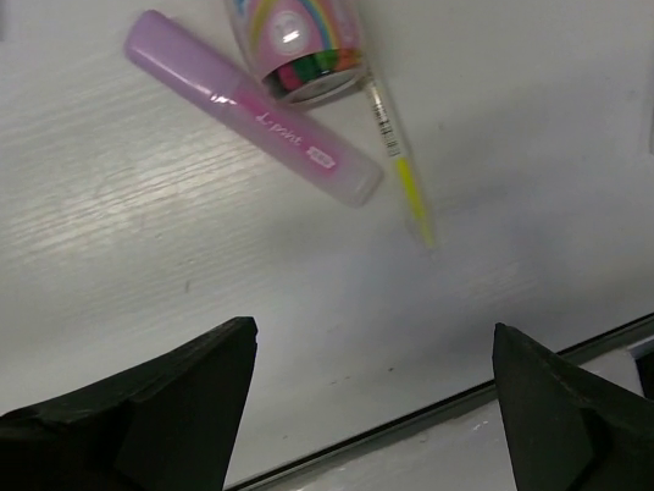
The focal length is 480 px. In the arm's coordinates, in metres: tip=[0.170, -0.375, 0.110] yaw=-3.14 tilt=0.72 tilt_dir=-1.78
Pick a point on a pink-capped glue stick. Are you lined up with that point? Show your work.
Pink-capped glue stick: at (195, 64)
Spot straight below the gripper: (345, 277)
Error right in the image ≈ -0.063 m
Error up in the image ≈ 0.095 m
Image right, in the arm's axes = (cos(yaw), sin(yaw)) = (cos(-3.14), sin(-3.14)) = (-1.000, -0.002)
Image up, in the arm's axes = (-sin(yaw), cos(yaw)) = (0.002, -1.000)
Move = error right × image right + error up × image up = -0.063 × (-1.000, -0.002) + 0.095 × (0.002, -1.000) = (0.063, -0.095) m
New position = tip + move = (0.170, -0.375) + (0.063, -0.095) = (0.233, -0.470) m
Length of the move = √(0.063² + (-0.095)²) = 0.114 m
Lined up (within 0.02 m)? 0.114 ≥ 0.02, so no
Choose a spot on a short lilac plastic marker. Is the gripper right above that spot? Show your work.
Short lilac plastic marker: at (250, 110)
Spot straight below the gripper: (345, 277)
Error right in the image ≈ -0.041 m
Error up in the image ≈ 0.077 m
Image right, in the arm's axes = (cos(yaw), sin(yaw)) = (cos(-3.14), sin(-3.14)) = (-1.000, -0.002)
Image up, in the arm's axes = (-sin(yaw), cos(yaw)) = (0.002, -1.000)
Move = error right × image right + error up × image up = -0.041 × (-1.000, -0.002) + 0.077 × (0.002, -1.000) = (0.041, -0.077) m
New position = tip + move = (0.170, -0.375) + (0.041, -0.077) = (0.211, -0.452) m
Length of the move = √(0.041² + (-0.077)²) = 0.087 m
Lined up (within 0.02 m)? 0.087 ≥ 0.02, so no
